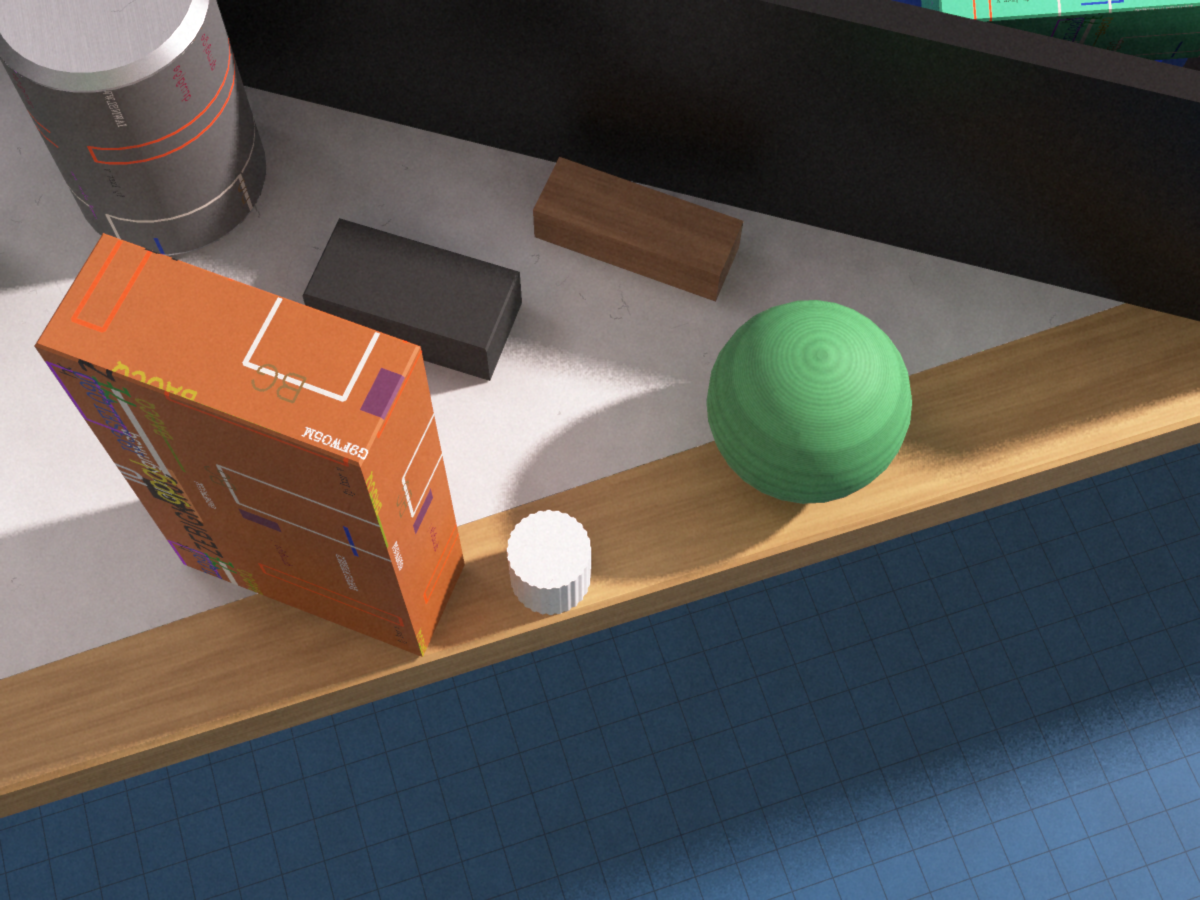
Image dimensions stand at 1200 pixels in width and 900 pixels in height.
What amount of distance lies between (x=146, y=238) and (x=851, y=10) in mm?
271

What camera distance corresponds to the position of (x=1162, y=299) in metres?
0.589

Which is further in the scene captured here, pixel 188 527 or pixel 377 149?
pixel 377 149

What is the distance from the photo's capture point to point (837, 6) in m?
0.504

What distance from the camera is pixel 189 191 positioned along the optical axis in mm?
567

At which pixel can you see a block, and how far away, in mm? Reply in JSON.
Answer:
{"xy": [637, 228], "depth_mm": 587}

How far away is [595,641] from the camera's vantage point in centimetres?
132.3

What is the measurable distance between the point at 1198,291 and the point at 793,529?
176 millimetres

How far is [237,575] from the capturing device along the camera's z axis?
0.535 meters

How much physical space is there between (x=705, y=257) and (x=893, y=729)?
0.800 meters

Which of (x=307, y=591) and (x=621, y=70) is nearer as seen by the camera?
(x=307, y=591)

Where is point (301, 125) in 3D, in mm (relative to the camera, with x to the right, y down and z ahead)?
(-119, -130, 628)

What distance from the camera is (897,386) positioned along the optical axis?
51.9 centimetres

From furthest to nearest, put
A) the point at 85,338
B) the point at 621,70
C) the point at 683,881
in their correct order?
the point at 683,881, the point at 621,70, the point at 85,338

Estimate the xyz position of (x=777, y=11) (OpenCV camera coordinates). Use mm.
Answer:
(57, -142, 507)

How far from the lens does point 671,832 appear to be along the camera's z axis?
1259mm

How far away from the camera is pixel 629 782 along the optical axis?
4.182ft

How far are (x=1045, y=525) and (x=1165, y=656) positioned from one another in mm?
147
